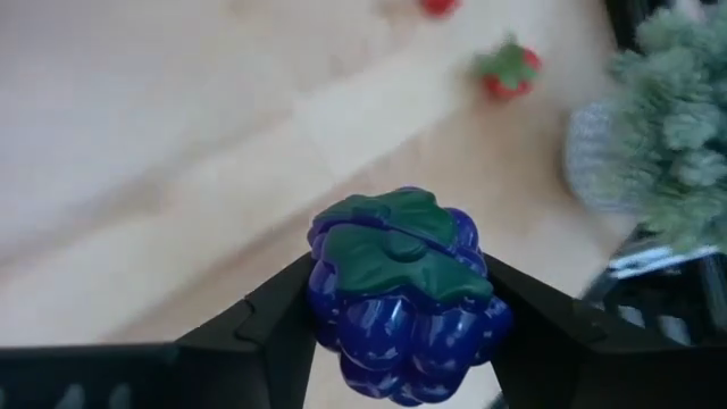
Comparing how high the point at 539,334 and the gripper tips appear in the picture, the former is lower.
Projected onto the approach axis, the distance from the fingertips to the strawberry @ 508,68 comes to 15.3cm.
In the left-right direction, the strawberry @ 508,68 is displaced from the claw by 8.0cm right.
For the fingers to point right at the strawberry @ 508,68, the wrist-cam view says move up.
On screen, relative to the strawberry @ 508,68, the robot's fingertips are lower.
